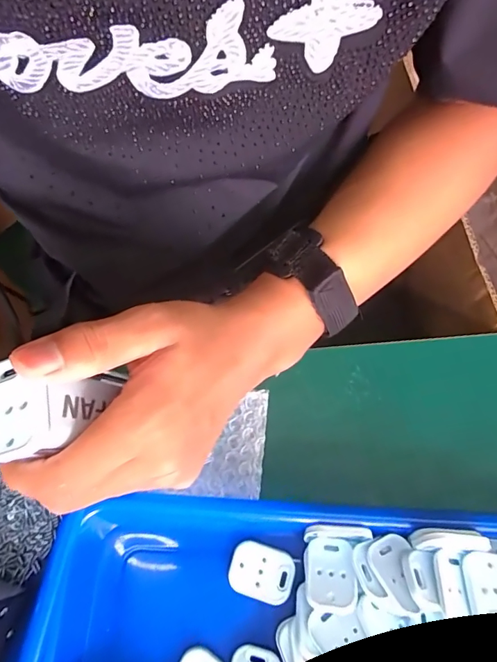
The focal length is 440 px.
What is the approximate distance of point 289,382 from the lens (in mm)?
330

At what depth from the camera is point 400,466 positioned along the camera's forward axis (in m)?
0.310

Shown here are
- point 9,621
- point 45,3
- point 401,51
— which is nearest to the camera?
point 45,3

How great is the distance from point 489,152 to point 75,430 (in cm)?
27.1

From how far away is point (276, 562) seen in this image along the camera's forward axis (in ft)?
0.899

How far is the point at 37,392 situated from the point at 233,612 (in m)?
0.191

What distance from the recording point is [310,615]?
0.249m

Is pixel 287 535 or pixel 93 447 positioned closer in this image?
pixel 93 447

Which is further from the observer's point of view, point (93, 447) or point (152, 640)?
point (152, 640)

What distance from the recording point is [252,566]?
274 millimetres

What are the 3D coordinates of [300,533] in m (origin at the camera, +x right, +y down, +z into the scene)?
(0.033, 0.129, 0.279)

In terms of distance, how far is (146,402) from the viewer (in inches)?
7.26

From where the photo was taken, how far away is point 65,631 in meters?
0.249

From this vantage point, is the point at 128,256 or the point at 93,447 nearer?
the point at 93,447

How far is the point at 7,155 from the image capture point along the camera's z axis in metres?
0.248

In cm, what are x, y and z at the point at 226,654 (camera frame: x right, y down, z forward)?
(-1.3, 19.0, 25.7)

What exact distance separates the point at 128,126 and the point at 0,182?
0.107 meters

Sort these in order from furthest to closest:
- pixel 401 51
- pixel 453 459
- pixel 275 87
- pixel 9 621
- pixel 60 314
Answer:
pixel 60 314 > pixel 453 459 > pixel 9 621 > pixel 275 87 > pixel 401 51

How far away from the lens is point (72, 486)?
174 mm

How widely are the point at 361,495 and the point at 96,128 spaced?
0.890ft

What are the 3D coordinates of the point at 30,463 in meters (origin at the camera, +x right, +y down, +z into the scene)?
(-0.088, 0.053, 0.177)

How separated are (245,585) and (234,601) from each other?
12mm

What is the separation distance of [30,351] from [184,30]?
5.08 inches
